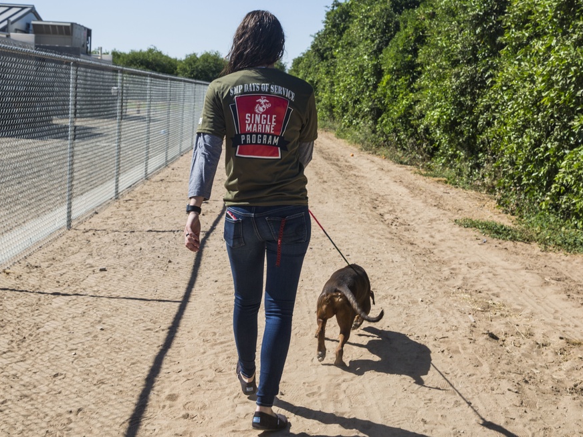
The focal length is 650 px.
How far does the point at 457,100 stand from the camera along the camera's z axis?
496 inches

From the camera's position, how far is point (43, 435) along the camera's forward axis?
3.21 meters

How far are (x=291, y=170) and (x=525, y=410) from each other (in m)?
2.03

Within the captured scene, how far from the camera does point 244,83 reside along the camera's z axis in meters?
2.99

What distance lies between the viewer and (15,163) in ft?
21.8

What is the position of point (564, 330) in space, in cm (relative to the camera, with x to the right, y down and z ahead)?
(217, 89, 523)

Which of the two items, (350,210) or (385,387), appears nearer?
(385,387)

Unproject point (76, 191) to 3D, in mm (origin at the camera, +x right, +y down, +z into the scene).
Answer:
(-3145, -396, 9422)

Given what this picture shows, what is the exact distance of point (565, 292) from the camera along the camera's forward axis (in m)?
6.19

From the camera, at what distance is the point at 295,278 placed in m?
3.21

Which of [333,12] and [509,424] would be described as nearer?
[509,424]

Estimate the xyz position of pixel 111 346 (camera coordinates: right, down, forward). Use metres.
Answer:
(-1.23, 0.88, 4.41)

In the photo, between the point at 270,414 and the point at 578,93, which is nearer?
the point at 270,414

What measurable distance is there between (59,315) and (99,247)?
216 centimetres

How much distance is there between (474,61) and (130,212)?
288 inches

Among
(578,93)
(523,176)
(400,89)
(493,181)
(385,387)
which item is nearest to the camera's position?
(385,387)

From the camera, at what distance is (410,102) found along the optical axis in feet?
54.5

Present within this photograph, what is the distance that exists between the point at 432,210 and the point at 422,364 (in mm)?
6168

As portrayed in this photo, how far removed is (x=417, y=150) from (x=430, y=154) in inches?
21.0

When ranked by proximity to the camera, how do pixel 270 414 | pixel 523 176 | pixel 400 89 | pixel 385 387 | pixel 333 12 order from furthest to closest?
pixel 333 12 > pixel 400 89 > pixel 523 176 > pixel 385 387 > pixel 270 414

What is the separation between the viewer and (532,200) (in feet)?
30.1

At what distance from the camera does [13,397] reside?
357cm

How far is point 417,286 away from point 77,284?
122 inches
